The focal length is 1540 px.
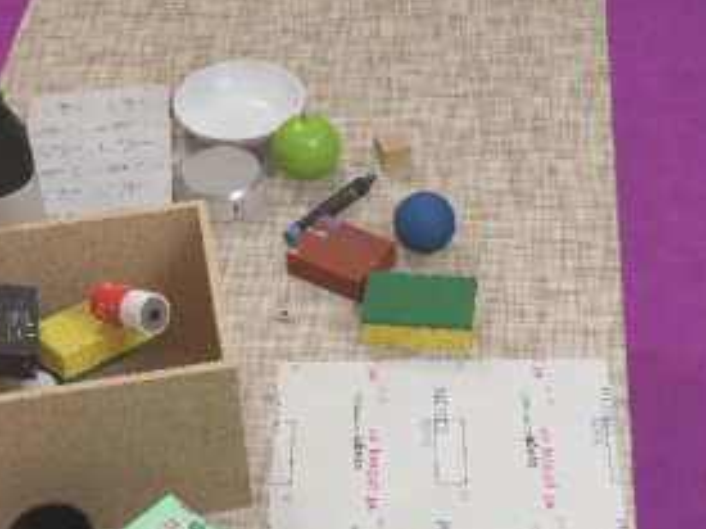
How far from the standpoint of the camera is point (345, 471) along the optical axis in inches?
51.61

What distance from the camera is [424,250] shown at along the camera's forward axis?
58.40 inches

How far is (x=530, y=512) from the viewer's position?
1.271 metres

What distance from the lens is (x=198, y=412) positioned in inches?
47.16

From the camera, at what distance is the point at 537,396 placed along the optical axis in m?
1.367

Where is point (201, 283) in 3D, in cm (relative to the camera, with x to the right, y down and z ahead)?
(-13.4, 1.7, 137.0)

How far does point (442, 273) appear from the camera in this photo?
4.885 ft

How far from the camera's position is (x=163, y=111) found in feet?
5.455

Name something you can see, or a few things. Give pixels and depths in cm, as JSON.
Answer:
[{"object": "book", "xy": [103, 150], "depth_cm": 161.7}]

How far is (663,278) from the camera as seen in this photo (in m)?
2.777
